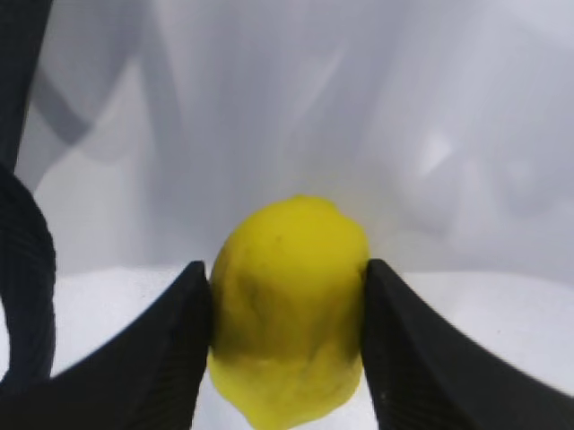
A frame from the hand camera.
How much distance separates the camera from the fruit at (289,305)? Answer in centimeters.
10.6 centimetres.
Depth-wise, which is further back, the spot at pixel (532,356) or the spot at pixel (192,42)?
The spot at pixel (192,42).
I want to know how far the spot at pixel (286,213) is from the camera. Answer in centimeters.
11.9 centimetres.
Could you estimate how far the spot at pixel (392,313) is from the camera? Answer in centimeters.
9.4 centimetres.
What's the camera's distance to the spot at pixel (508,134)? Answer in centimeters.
11.3 centimetres.
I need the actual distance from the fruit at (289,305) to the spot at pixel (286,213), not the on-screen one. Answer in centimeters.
2.5 centimetres.
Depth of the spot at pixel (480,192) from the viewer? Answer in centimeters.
11.9 centimetres.
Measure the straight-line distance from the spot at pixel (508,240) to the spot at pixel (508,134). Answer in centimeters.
2.8 centimetres.
